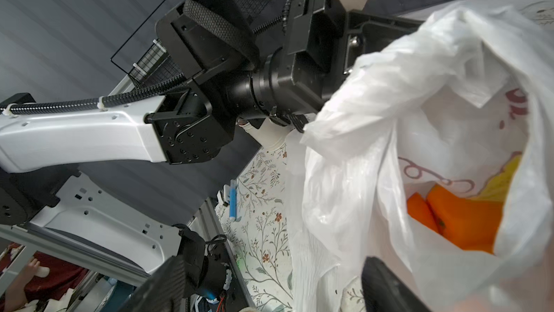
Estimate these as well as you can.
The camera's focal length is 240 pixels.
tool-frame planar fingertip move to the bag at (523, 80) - 9.1 cm to the right, then 6.6 cm up
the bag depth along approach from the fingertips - 2.4 cm
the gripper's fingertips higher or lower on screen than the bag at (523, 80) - lower
